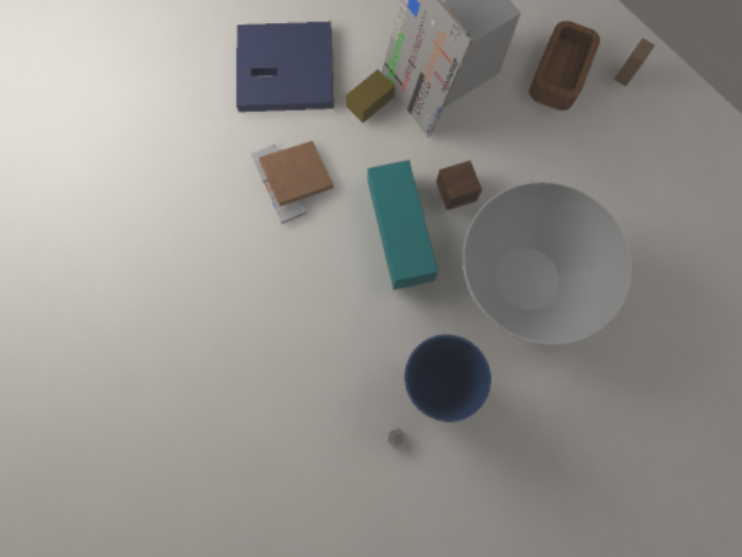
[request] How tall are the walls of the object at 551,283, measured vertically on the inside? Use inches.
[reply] 3 inches.
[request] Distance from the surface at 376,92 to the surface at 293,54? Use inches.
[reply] 5 inches.
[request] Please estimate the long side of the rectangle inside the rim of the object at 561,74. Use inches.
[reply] 3 inches.
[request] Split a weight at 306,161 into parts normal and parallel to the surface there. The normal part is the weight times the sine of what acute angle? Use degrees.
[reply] 79°.
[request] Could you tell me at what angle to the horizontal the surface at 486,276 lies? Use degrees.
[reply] 48°.
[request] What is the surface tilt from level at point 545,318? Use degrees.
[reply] 48°.
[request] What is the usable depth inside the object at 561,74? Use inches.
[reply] 1 inch.
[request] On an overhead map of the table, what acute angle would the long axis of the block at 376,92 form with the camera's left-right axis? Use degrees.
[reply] 42°.
